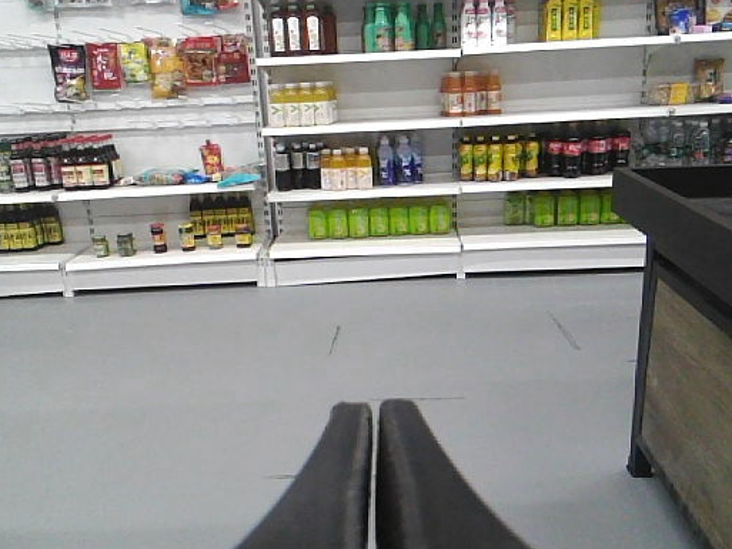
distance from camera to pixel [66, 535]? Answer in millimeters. 1564 mm.
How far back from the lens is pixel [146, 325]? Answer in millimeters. 2776 mm.
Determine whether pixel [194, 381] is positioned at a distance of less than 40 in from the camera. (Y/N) N.
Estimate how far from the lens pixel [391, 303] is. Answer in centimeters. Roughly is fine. 287 cm.
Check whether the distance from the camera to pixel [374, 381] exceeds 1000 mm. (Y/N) Y.
